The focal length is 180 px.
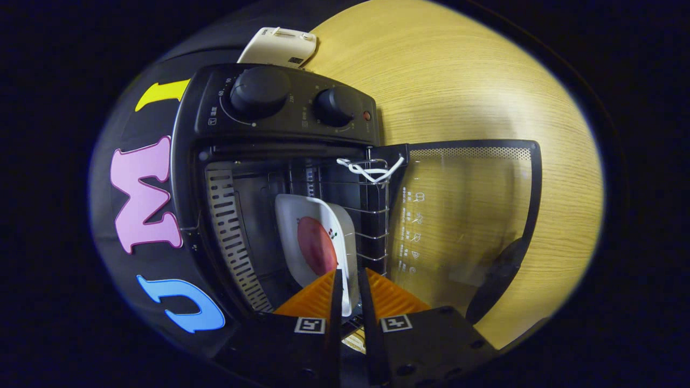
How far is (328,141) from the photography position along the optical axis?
0.133 meters

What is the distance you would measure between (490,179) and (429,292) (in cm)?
17.1

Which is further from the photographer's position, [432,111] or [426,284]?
[426,284]

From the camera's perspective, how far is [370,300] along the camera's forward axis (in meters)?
0.091

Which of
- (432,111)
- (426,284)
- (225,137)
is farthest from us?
(426,284)

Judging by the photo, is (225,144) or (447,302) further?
(447,302)

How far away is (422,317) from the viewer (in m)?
0.060

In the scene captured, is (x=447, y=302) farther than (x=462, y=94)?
Yes

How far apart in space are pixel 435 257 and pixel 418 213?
6.2cm

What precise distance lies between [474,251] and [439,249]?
41 mm

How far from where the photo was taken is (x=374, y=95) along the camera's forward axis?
7.15 inches

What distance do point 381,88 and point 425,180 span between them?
0.463 feet

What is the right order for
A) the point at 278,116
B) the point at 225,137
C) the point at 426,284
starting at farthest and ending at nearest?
the point at 426,284
the point at 278,116
the point at 225,137

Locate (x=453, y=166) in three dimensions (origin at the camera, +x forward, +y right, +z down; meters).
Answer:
(0.146, 0.099, -0.038)

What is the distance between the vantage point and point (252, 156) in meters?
0.096

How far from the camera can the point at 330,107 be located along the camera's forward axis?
0.115 metres

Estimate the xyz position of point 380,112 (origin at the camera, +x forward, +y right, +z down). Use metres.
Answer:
(0.184, 0.036, -0.122)

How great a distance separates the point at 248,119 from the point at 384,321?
0.471 feet

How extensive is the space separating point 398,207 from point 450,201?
2.38 inches

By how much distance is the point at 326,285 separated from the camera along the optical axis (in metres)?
0.114

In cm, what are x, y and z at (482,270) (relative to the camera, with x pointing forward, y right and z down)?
(13.6, 14.2, 8.5)

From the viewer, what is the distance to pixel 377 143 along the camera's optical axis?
0.169m

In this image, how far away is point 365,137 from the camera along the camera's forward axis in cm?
15.6
